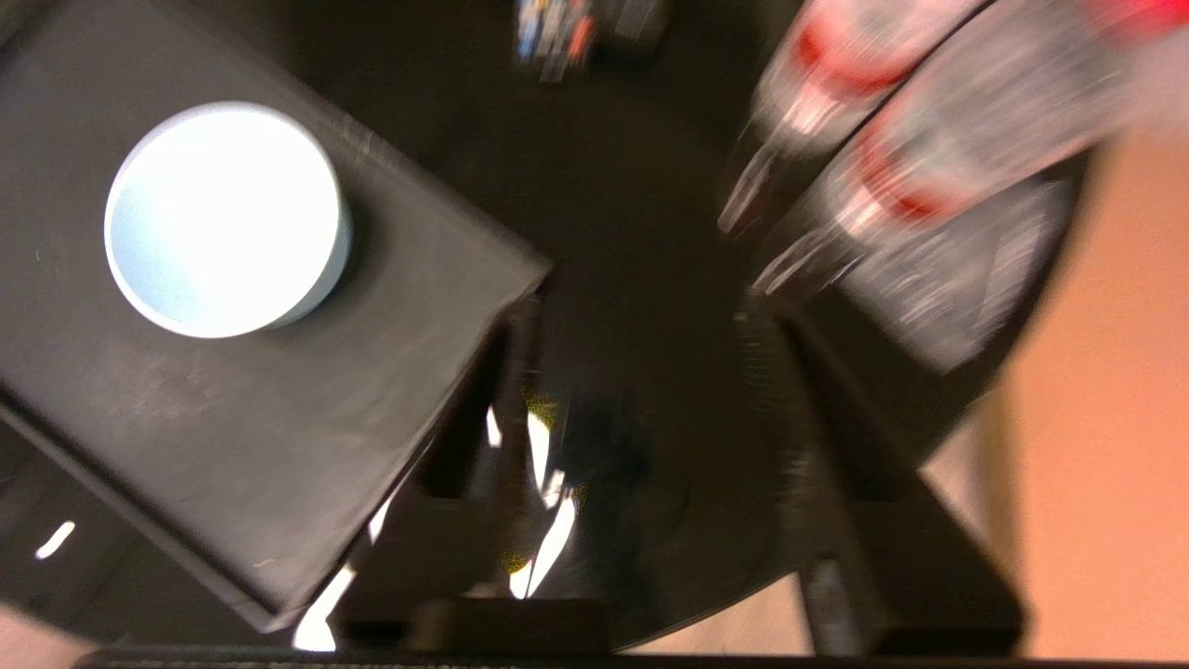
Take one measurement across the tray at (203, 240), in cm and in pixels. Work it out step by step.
Physical span ≈ 25.0 cm
Opposite edges: (47, 453), (312, 94)
Span in the image = √((312 − 47)² + (453 − 94)²) = 446 px
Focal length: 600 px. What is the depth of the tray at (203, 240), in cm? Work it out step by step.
Depth = focal length × physical span / span in the image = 600 × 25.0 / 446 = 33.6 cm
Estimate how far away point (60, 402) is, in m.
0.329
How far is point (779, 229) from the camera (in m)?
0.358
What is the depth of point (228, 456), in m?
0.323
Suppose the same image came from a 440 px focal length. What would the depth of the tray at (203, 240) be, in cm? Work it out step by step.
Depth = focal length × physical span / span in the image = 440 × 25.0 / 446 = 24.7 cm
